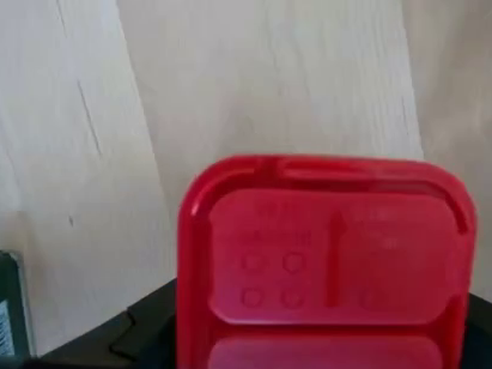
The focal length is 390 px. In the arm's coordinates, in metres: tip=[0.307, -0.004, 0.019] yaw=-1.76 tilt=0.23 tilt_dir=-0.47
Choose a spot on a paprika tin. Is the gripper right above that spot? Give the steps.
Paprika tin: pixel (327, 288)
Where the gripper would land: (308, 279)
Gap right in the picture: about -0.005 m, ignoring height (the point only appears right of the landing spot because of the viewpoint)
Gap up in the picture: about 0.014 m, ignoring height (the point only appears below the landing spot because of the viewpoint)
Picture right, in the arm's axes = (cos(yaw), sin(yaw)) = (cos(-1.76), sin(-1.76)) = (-0.188, -0.982)
Picture up, in the arm's axes = (-sin(yaw), cos(yaw)) = (0.982, -0.188)
Move = gap right * picture right + gap up * picture up = -0.005 * (-0.188, -0.982) + 0.014 * (0.982, -0.188) = (0.015, 0.002) m
Goal = tip + move = (0.307, -0.004) + (0.015, 0.002) = (0.322, -0.002) m
Distance to move = sqrt(0.015^2 + 0.002^2) = 0.015 m
Lined up (within 0.02 m)? 0.015 < 0.02, so yes
